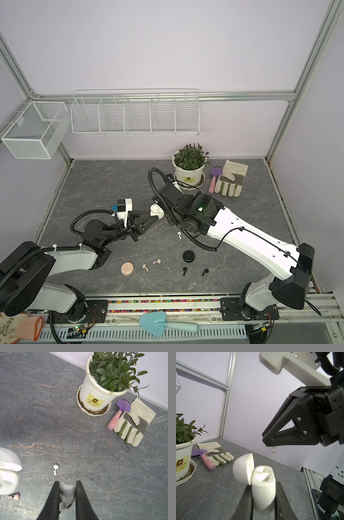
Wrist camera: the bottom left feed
The point at (24, 393) is how far from the camera?

around 13.9 inches

What is the distance between the camera and the point at (124, 447)?

around 17.9 inches

Is the point at (60, 499) further back in the scene than the point at (135, 404)?

no

how far away is the point at (123, 454) from the camera in this shot

around 17.5 inches

